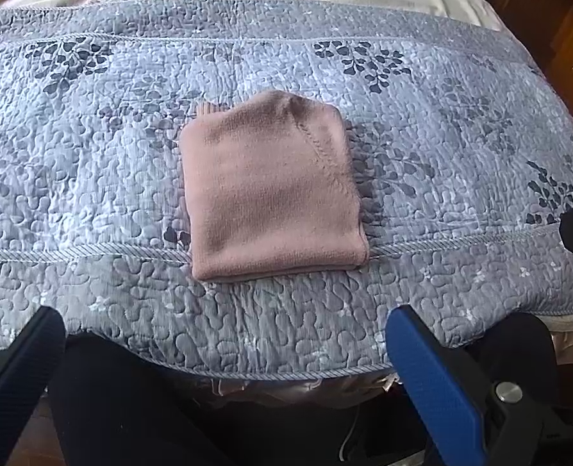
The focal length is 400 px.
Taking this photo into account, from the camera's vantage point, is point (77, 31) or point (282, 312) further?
point (77, 31)

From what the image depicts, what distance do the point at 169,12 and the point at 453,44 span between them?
2.197 ft

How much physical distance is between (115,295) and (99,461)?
191mm

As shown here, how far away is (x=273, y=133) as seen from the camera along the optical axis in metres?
0.529

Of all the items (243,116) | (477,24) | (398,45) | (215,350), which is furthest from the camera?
(477,24)

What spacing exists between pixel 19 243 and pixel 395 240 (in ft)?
1.691

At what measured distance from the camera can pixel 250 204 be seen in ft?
1.580

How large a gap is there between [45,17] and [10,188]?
0.496 meters

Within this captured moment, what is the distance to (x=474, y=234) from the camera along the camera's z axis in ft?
1.850

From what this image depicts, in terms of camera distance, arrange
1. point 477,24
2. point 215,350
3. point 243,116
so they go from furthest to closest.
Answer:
point 477,24 > point 243,116 > point 215,350

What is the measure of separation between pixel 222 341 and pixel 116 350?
0.122 m

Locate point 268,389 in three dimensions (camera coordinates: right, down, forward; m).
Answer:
(-0.019, 0.205, 0.490)

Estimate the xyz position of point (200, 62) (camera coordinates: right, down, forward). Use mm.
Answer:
(-158, -325, 690)

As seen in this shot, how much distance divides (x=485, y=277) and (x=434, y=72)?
44.5 centimetres

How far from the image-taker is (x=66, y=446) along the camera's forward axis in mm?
319

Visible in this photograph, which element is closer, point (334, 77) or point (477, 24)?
point (334, 77)

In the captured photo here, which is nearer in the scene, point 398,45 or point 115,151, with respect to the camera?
point 115,151

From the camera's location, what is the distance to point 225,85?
66.5 centimetres

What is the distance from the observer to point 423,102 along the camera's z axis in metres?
0.686

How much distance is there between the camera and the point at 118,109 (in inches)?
22.66

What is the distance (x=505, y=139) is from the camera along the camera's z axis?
0.679 m

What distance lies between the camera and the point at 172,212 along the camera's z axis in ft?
1.631

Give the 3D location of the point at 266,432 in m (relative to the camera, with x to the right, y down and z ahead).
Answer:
(-0.030, 0.459, 0.825)
